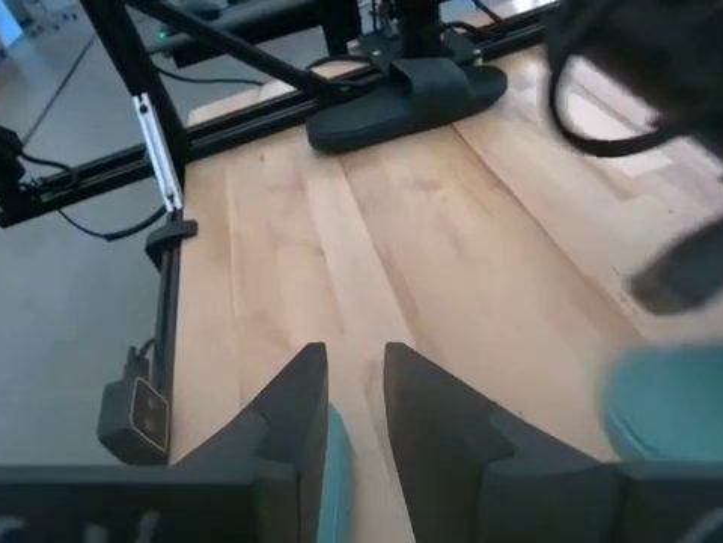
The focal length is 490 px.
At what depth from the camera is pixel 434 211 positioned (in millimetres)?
476

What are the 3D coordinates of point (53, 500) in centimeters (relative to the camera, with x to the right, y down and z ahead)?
(-2.2, 1.6, 3.3)

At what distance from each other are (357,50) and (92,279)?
5.427 ft

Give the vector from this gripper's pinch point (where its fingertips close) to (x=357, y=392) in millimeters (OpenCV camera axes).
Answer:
(-4, 68, 242)

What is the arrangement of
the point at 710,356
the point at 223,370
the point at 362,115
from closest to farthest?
the point at 710,356
the point at 223,370
the point at 362,115

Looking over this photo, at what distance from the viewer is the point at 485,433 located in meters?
0.067

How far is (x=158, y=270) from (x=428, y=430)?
0.526 metres

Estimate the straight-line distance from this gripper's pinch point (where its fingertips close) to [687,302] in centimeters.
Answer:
15.4

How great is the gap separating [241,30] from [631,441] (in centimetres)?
88.3

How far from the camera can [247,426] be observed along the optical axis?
0.066m

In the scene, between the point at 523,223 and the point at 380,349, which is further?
the point at 523,223

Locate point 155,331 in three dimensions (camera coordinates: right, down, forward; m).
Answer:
(-0.194, 0.056, 0.442)

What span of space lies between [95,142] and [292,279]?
10.018 ft

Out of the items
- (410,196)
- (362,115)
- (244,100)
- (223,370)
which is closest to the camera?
(223,370)

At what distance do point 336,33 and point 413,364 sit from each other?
94.6cm

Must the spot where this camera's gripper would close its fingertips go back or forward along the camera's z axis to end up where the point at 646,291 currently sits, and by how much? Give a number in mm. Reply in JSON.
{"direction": "forward", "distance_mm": 97}

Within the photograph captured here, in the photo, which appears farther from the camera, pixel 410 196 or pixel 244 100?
pixel 244 100

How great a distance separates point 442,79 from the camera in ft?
1.815

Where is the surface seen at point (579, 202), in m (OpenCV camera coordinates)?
(0.187, -0.060, 0.442)

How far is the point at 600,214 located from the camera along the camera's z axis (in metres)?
0.427

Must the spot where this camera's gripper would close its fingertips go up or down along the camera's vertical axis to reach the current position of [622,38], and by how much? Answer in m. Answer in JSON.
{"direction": "up", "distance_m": 0.119}

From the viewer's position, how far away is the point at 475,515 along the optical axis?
0.202 feet

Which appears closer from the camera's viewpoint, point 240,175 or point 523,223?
point 523,223

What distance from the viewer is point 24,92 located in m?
4.060

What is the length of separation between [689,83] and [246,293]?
0.355m

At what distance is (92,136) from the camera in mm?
3013

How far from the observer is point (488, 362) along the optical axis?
348 millimetres
